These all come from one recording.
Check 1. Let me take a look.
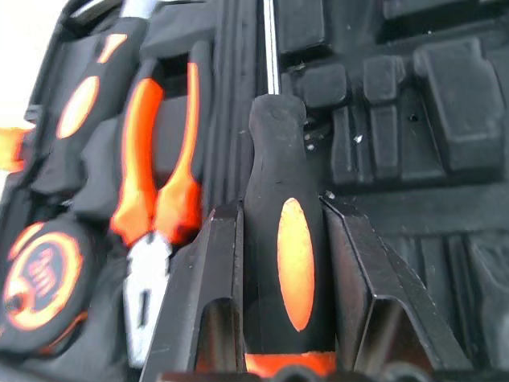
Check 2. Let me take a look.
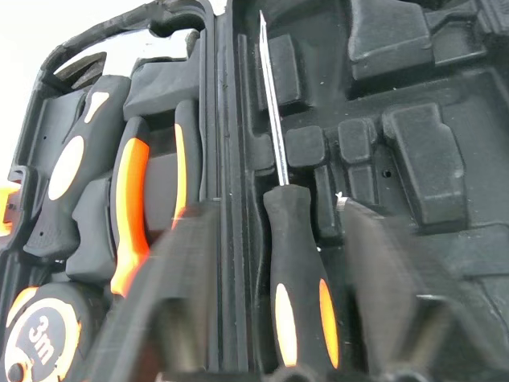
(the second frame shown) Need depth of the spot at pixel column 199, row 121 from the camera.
164 mm
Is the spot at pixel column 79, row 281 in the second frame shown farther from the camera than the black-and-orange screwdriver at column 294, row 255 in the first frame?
yes
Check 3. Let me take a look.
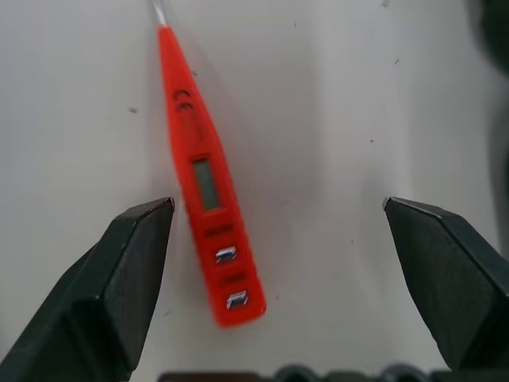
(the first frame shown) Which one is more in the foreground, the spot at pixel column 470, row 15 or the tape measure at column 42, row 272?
the spot at pixel column 470, row 15
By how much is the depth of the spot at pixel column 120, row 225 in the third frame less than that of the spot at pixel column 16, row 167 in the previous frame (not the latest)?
122 mm
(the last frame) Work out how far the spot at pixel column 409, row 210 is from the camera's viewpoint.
89 mm
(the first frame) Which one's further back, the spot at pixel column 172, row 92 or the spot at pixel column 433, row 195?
the spot at pixel column 172, row 92
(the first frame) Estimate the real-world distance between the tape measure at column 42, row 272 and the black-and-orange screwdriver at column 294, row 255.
137 mm
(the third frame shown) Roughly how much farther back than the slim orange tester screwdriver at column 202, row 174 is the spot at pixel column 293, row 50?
23 mm
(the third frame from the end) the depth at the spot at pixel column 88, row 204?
158 mm
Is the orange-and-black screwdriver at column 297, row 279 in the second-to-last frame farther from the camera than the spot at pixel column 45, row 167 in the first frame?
no
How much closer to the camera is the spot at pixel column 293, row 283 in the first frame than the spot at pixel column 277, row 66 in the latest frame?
56 mm
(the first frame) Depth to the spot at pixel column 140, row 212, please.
139 mm
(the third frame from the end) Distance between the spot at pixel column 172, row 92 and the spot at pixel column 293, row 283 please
138 mm
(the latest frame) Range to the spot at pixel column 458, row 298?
68 mm
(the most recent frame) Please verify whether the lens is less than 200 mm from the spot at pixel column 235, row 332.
yes
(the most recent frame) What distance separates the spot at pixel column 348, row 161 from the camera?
128 mm
